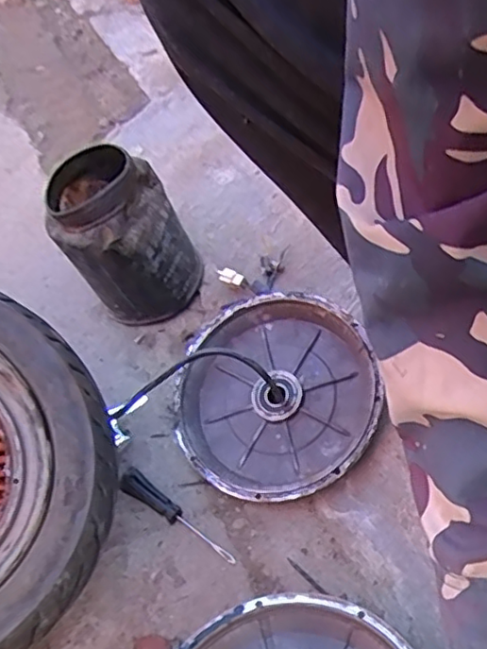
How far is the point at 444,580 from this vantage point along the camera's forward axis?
0.32 metres

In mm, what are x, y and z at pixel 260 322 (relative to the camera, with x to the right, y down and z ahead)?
(21, 1, 683)

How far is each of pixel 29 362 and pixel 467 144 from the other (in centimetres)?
41.7

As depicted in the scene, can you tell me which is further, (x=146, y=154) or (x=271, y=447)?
(x=146, y=154)

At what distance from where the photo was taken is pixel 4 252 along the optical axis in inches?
39.17

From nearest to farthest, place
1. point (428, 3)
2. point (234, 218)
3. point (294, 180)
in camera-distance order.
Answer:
point (428, 3), point (294, 180), point (234, 218)

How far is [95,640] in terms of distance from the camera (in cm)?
52.7

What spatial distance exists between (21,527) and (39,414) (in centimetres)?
9.6

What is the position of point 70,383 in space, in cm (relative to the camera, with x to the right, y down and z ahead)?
(-14.6, 5.3, 55.2)

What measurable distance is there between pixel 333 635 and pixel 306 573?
9.0 cm

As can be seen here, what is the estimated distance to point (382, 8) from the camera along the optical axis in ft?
0.87

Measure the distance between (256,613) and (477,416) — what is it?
0.27 meters

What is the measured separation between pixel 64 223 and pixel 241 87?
383 mm

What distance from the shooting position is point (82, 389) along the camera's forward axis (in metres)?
0.55

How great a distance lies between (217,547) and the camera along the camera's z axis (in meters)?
0.58

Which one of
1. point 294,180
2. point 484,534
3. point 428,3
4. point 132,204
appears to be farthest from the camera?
point 132,204

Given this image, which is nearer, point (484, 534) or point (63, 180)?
point (484, 534)

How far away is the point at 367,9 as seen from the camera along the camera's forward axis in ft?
0.91

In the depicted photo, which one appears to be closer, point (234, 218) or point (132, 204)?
point (132, 204)

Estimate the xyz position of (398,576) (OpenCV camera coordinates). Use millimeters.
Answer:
(135, 220, 506)

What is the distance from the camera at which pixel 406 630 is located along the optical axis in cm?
47.6

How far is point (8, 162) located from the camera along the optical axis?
3.862 ft

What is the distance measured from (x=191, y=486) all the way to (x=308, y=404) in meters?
0.15
